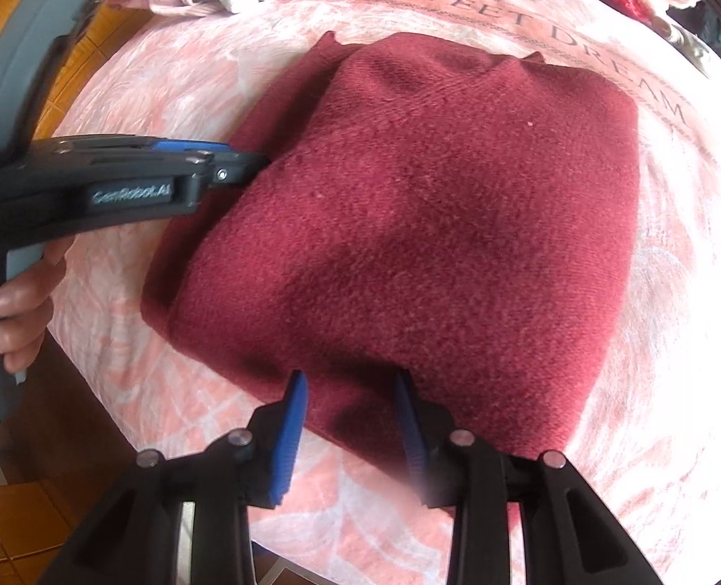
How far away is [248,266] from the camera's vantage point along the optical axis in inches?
4.97

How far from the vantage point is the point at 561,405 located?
9.8cm

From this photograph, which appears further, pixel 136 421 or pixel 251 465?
pixel 136 421

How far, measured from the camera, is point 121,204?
0.067 meters

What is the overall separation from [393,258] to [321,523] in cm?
15.7

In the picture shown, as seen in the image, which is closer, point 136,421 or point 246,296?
point 246,296

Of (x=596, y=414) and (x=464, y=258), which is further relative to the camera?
(x=596, y=414)

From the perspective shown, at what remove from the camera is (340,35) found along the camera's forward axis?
24.0 cm

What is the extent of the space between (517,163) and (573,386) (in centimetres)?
9.5

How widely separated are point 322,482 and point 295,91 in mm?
250

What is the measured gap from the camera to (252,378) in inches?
4.90

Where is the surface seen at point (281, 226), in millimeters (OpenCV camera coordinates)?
(-32, -27, 125)

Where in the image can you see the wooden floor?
[23,520]

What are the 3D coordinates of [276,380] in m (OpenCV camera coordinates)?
(-0.035, 0.036, 0.123)

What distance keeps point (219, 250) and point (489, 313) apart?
11.3 cm

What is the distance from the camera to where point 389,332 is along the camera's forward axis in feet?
0.379

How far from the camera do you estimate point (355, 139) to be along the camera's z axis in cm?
12.1

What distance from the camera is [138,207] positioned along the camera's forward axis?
0.072 meters
